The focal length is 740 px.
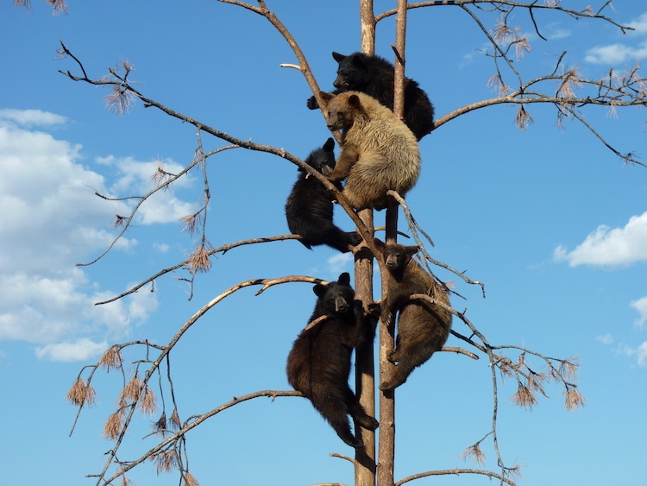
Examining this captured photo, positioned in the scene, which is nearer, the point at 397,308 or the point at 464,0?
the point at 397,308

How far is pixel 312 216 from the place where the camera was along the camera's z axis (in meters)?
8.42

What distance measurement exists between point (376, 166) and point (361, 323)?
1.52m

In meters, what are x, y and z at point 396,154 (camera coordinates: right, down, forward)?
(0.68, -0.82, 6.93)

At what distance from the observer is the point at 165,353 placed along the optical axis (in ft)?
21.5

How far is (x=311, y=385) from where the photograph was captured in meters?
7.03

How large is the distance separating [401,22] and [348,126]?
1.40 meters

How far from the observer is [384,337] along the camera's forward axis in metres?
6.76

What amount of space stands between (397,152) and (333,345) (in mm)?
1934

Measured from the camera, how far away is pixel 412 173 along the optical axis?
23.2 feet

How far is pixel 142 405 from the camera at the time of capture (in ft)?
20.9

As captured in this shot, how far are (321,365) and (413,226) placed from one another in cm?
208

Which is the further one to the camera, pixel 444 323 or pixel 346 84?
pixel 346 84

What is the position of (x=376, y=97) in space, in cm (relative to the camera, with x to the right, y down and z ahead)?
(61, -167, 850)

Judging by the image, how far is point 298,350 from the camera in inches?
289

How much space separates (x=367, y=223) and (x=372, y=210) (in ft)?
0.53

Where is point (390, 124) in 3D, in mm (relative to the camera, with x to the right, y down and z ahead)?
(641, -1133, 7133)

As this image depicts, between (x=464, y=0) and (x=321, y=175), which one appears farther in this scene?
(x=464, y=0)

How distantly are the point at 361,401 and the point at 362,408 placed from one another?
8cm

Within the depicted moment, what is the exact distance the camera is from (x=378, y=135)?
7031 mm

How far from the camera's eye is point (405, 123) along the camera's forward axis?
800cm
